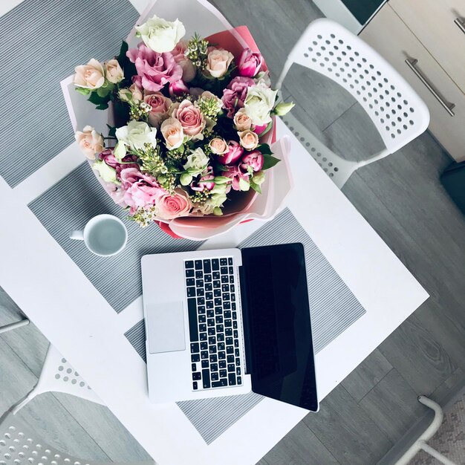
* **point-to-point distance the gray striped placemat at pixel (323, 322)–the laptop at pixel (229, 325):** 0.21 meters
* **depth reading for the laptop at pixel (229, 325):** 1.47 meters
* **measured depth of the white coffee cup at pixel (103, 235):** 1.42 meters
